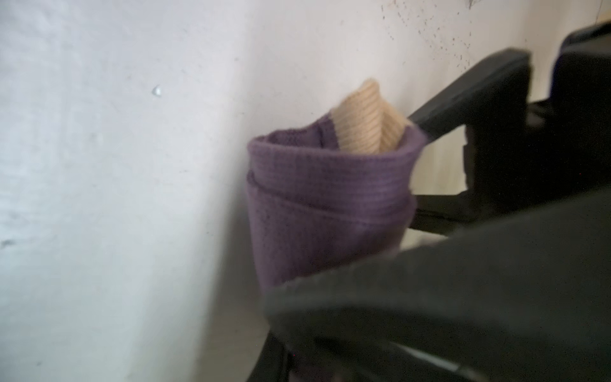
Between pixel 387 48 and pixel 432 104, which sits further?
pixel 387 48

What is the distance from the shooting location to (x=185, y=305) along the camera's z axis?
0.270ft

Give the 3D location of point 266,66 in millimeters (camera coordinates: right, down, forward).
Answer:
(-18, -43, 83)

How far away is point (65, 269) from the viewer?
0.062 metres

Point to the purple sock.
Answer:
(323, 212)

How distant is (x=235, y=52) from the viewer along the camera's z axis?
0.076 m

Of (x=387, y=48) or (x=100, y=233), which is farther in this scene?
(x=387, y=48)

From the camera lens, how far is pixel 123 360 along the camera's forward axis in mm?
74

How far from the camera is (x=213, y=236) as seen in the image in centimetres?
8.3

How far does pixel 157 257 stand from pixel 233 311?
0.132ft

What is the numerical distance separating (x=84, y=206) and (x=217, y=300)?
0.055 m

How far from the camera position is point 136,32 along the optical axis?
0.061 meters

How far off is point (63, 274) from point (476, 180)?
0.141m

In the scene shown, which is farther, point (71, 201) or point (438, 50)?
point (438, 50)

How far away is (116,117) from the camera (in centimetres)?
6.2

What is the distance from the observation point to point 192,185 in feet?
0.249

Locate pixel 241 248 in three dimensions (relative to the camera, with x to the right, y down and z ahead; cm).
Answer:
(-3.0, 2.5, 9.1)

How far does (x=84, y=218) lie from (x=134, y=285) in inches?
0.98
